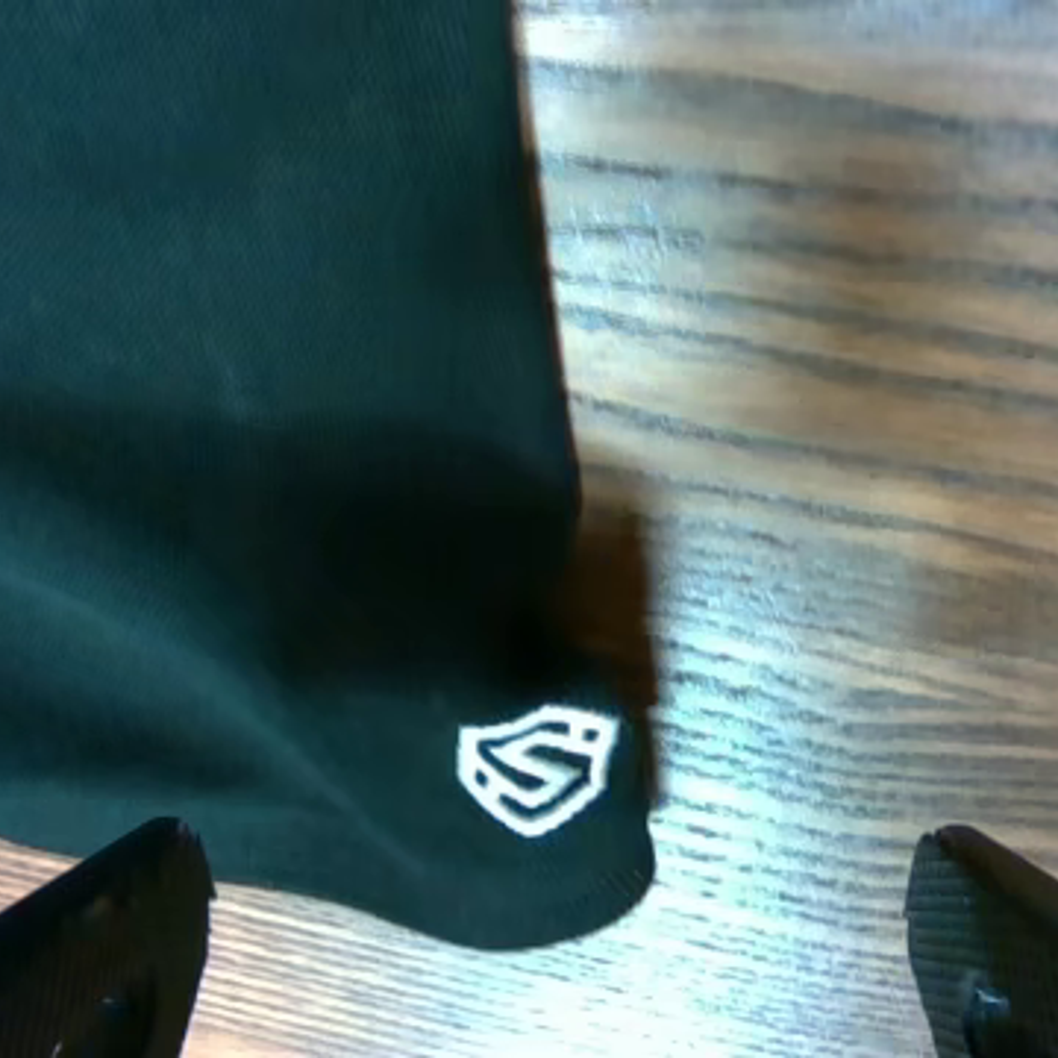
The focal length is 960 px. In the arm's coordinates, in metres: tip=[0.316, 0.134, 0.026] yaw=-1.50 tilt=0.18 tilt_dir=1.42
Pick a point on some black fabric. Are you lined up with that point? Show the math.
Black fabric: at (104, 471)
Going straight down, the gripper lands at: (595, 712)
Error right in the picture ≈ -0.066 m
Error up in the picture ≈ 0.027 m
Picture right, in the arm's axes = (cos(yaw), sin(yaw)) = (cos(-1.50), sin(-1.50)) = (0.071, -0.997)
Picture up, in the arm's axes = (-sin(yaw), cos(yaw)) = (0.997, 0.071)
Move = error right · picture right + error up · picture up = -0.066 · (0.071, -0.997) + 0.027 · (0.997, 0.071) = (0.022, 0.068) m
Goal = tip + move = (0.316, 0.134) + (0.022, 0.068) = (0.338, 0.202) m
Length of the move = √(0.022² + 0.068²) = 0.071 m
Lined up (within 0.02 m)? 0.071 ≥ 0.02, so no
